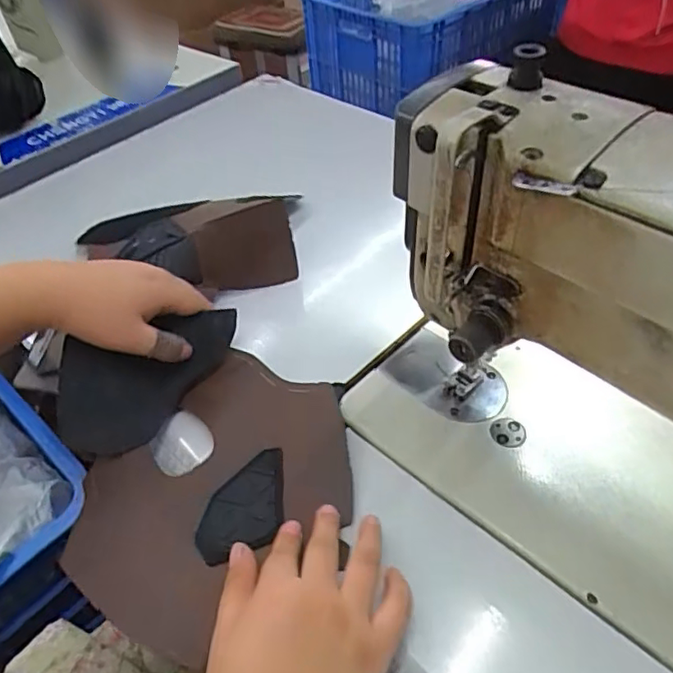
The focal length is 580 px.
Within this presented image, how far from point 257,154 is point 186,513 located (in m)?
0.76

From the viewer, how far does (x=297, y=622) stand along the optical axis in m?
0.29

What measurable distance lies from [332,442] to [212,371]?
11.9 cm

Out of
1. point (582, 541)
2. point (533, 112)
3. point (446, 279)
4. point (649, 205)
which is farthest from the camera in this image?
point (582, 541)

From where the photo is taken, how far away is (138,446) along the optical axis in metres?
0.43

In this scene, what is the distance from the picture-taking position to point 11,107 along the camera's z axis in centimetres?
74.7

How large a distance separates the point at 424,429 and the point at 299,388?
0.329 ft

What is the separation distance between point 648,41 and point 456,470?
1066 millimetres

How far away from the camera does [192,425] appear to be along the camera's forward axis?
1.468 ft

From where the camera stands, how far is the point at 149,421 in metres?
0.44

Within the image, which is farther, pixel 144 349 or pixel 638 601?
pixel 144 349

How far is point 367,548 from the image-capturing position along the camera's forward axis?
0.34 metres

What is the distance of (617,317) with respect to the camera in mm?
271

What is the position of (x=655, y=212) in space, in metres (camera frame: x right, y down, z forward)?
(0.125, -0.049, 0.229)

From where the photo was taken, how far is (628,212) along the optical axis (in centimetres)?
23.6

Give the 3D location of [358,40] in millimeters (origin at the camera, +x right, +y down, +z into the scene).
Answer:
(48, -651, 1282)

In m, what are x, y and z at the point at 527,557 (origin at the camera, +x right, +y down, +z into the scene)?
(0.120, 0.139, 0.366)

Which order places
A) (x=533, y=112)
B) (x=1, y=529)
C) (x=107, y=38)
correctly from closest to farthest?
1. (x=533, y=112)
2. (x=1, y=529)
3. (x=107, y=38)

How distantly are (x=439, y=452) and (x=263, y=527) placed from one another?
13.2 cm

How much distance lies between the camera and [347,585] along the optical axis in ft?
1.03

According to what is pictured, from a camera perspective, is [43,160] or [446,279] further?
[43,160]

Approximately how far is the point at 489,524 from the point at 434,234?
20.5 cm

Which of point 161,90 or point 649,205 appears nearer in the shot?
point 649,205
